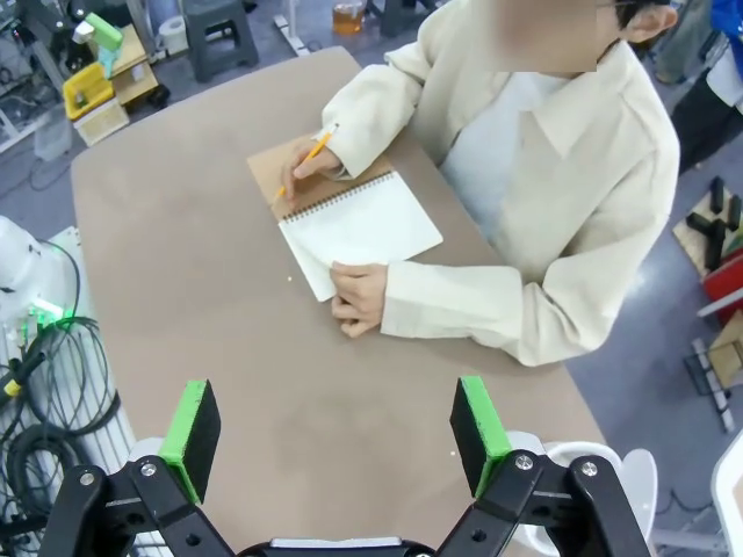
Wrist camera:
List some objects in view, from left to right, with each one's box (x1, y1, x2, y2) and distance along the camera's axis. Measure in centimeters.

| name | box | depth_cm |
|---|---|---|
| white plastic bin | [35, 104, 72, 162] | 157.3 |
| yellow plastic container | [63, 63, 115, 122] | 155.3 |
| gray plastic stool | [183, 0, 259, 82] | 149.6 |
| white spiral notebook | [279, 172, 442, 302] | 63.1 |

